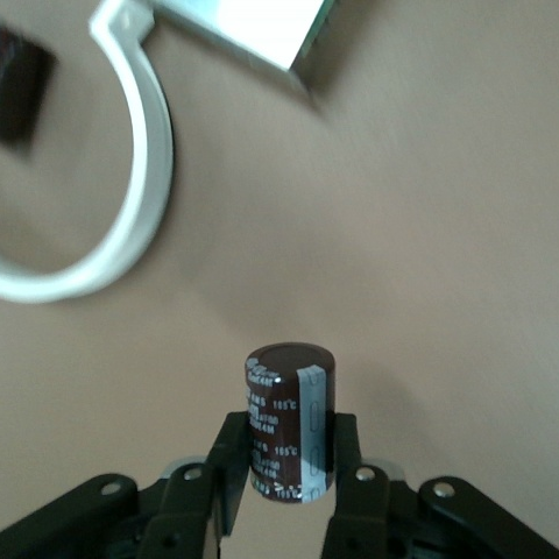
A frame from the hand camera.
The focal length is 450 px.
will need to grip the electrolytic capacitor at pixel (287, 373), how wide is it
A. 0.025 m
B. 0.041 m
A
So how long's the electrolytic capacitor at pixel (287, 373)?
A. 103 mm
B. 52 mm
B
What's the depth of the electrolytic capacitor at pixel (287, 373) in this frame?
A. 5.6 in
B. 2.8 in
A
